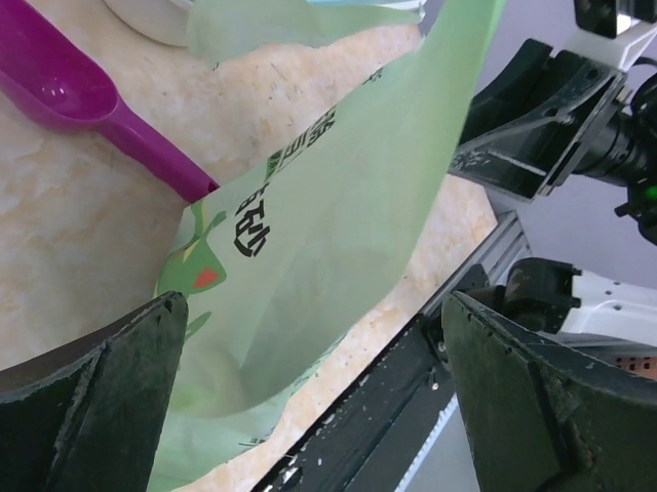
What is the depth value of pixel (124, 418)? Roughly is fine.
10 centimetres
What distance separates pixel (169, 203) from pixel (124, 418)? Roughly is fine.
29 centimetres
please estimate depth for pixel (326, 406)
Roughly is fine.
44 centimetres
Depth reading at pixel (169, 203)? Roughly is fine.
36 centimetres
